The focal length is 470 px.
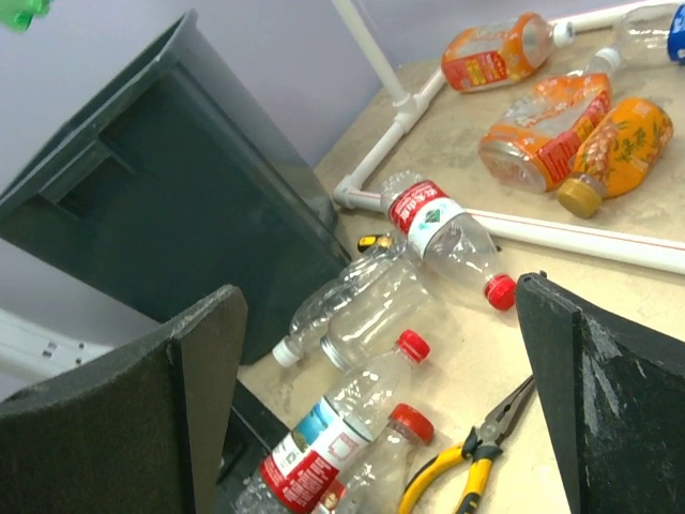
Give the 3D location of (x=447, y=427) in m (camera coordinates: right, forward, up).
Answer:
(0.090, 0.389, -0.146)

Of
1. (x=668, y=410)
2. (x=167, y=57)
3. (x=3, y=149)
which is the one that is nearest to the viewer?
(x=668, y=410)

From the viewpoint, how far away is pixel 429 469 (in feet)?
1.20

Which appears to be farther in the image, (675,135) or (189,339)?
(675,135)

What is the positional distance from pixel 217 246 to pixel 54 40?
1.657 ft

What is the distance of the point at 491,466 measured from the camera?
1.113 ft

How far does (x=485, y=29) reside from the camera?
0.59 meters

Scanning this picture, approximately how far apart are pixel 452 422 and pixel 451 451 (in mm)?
32

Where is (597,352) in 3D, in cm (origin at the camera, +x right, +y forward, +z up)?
(5.0, 8.8, -1.9)

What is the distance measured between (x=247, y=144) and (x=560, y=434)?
399 millimetres

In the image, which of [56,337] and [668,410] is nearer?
[668,410]

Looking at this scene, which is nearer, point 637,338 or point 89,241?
point 637,338

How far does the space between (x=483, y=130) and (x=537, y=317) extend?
1.748 feet

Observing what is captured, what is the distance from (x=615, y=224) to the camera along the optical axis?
1.289ft

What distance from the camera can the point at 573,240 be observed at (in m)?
0.40

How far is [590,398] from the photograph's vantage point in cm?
9.2

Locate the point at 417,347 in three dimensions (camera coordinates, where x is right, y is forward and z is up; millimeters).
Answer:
(69, 420, -83)

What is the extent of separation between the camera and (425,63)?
822 millimetres

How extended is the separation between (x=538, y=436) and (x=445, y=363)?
0.11 m

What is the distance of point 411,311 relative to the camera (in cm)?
45.1

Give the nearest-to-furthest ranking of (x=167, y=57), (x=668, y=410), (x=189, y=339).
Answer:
1. (x=668, y=410)
2. (x=189, y=339)
3. (x=167, y=57)

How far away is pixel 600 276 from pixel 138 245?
0.42 m

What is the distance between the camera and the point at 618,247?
14.43 inches
